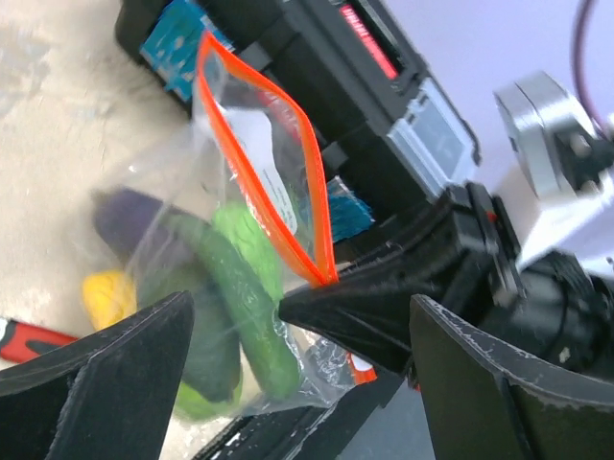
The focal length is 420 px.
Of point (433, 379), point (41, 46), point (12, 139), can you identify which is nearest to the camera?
point (433, 379)

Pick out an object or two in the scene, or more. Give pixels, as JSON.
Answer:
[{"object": "eggplant", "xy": [125, 225]}]

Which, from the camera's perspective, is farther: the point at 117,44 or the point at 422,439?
the point at 422,439

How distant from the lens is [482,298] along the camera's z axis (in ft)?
0.617

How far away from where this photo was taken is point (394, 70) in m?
0.447

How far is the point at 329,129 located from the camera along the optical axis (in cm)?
41.0

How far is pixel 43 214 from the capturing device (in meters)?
0.385

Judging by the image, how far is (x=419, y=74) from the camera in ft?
1.539

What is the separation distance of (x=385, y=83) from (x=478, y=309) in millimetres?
292

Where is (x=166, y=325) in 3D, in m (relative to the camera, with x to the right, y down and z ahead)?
(-0.041, 0.028, 0.122)

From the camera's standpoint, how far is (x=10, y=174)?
0.377m

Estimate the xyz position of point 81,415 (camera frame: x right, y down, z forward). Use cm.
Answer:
(-4.3, 3.5, 7.9)

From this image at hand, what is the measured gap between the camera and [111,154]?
1.441ft

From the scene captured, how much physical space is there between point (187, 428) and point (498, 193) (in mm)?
368

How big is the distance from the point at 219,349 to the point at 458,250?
0.153 m

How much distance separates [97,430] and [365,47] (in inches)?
16.13

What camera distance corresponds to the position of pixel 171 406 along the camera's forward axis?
0.126m

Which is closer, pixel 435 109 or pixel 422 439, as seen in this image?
pixel 435 109
